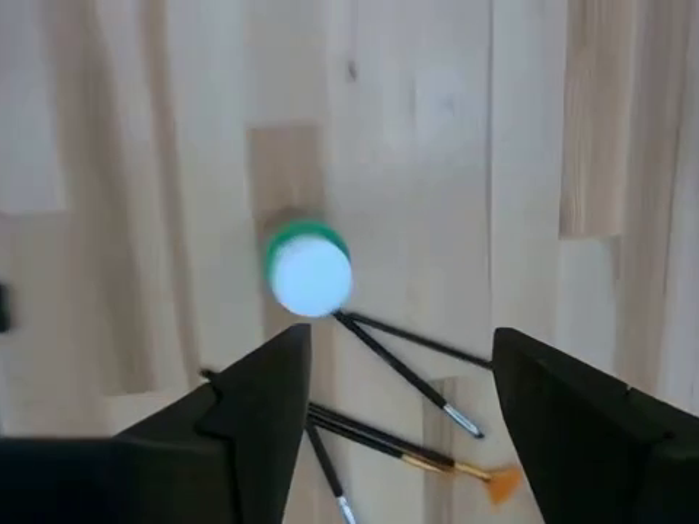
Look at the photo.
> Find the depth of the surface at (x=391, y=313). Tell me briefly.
That's 273 mm.
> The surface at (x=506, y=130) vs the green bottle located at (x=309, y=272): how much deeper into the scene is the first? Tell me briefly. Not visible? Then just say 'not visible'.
103 mm more distance.
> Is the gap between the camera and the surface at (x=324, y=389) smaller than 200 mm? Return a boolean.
False
